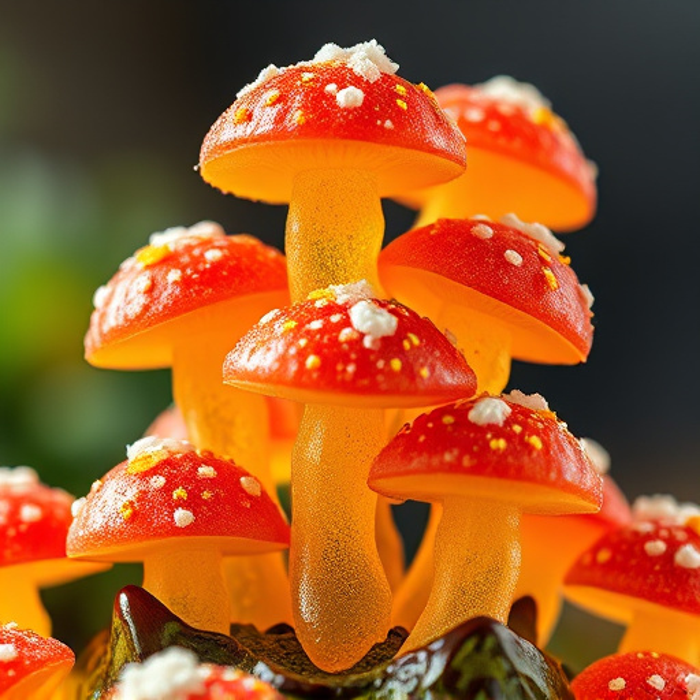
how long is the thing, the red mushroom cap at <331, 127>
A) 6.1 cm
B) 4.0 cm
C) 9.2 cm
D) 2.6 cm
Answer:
D) 2.6 cm
